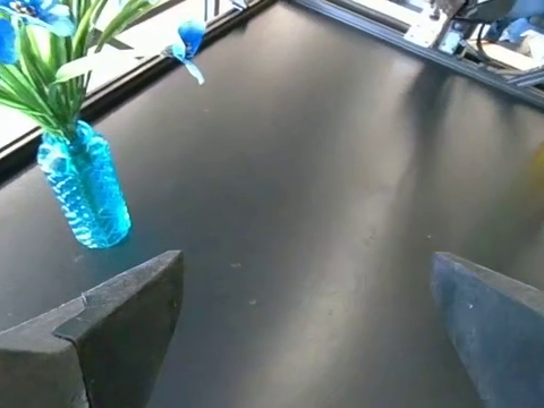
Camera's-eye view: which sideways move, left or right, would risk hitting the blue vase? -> Left.
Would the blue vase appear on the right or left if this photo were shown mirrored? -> Right.
